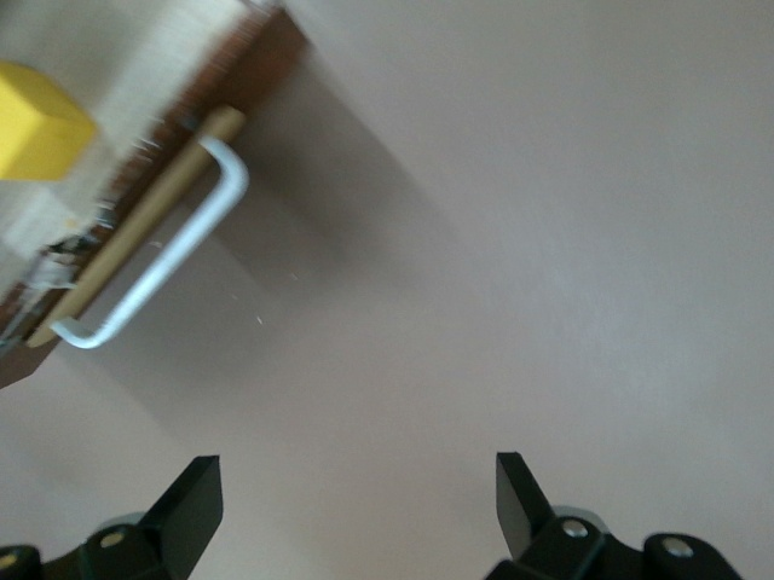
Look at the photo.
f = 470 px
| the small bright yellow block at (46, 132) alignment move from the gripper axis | 19 cm to the left; 14 cm up |
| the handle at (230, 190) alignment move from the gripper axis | 8 cm to the left; 11 cm up |
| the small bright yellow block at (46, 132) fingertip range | 26 cm |
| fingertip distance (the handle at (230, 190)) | 18 cm |
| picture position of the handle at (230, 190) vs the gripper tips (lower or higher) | higher |
